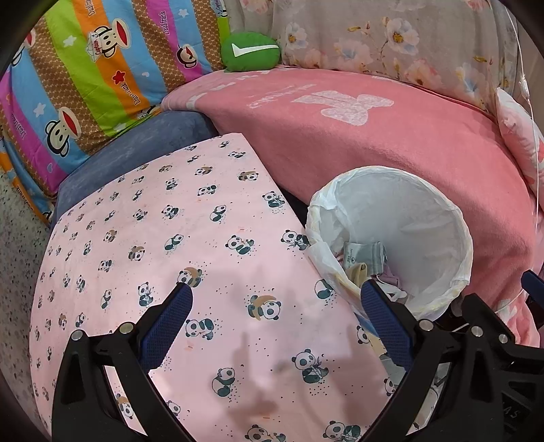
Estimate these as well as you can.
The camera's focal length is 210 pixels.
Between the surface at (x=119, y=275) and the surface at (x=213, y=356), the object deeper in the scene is the surface at (x=119, y=275).
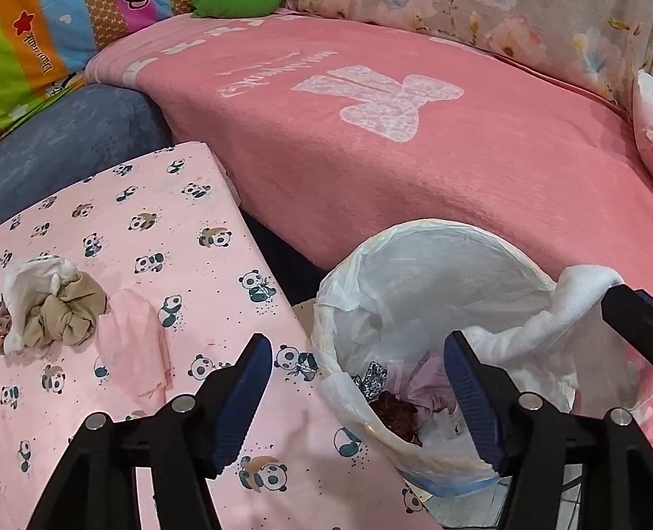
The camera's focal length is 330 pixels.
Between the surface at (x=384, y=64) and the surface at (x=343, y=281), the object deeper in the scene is the surface at (x=384, y=64).
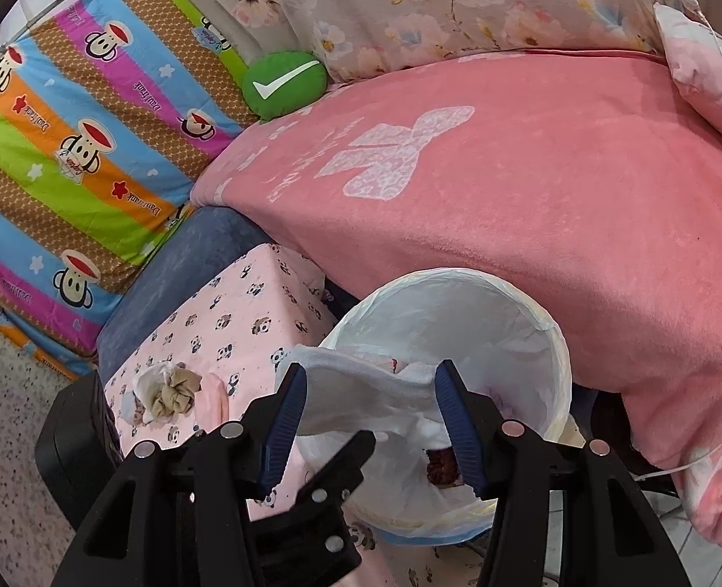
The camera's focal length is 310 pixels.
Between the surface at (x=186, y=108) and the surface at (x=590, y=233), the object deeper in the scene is the surface at (x=186, y=108).
